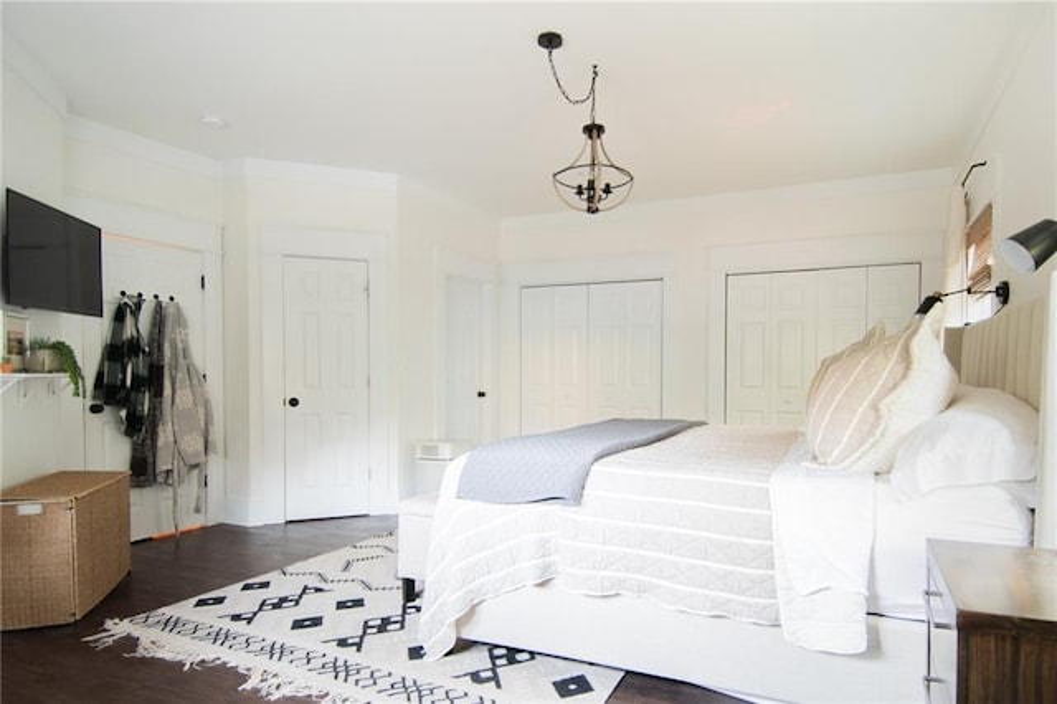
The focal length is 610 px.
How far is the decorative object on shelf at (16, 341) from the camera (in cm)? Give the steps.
Edge pixels: (17, 312), (13, 372)
Actual size ≈ 27.8 cm
Size in the image = √((17 - 13)² + (372 - 312)²) = 60 px
Depth = focal length · actual size / size in the image = 610 · 27.8 / 60 = 282.6 cm
